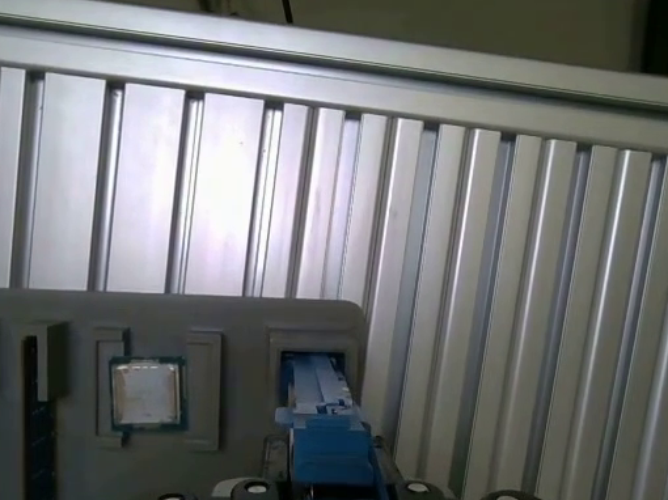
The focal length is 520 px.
Suppose the picture is mirrored left-to-right. Is the disk then to the right or left of the small square silver chip at (147, 392)?
Left
To decrease the gap between the disk and the small square silver chip at (147, 392) by moving only the disk, do I sweep it left or right in the image?
Left
